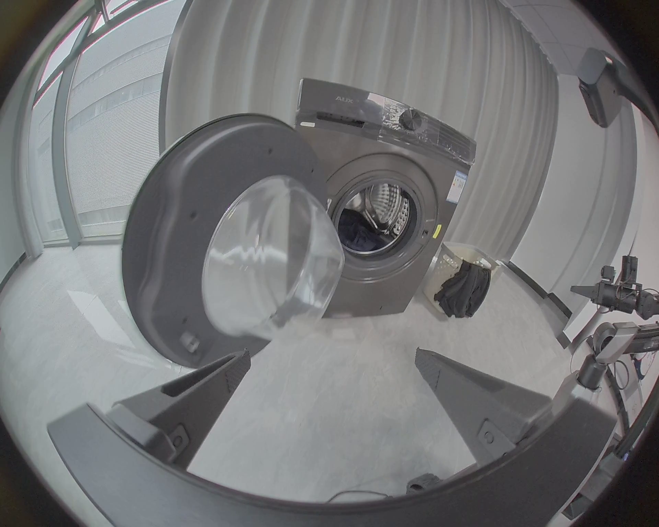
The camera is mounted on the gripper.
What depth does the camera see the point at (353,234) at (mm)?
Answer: 801
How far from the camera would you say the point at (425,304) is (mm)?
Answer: 978
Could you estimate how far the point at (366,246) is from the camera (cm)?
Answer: 77.1
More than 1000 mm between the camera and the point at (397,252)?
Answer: no
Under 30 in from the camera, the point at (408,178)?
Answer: yes
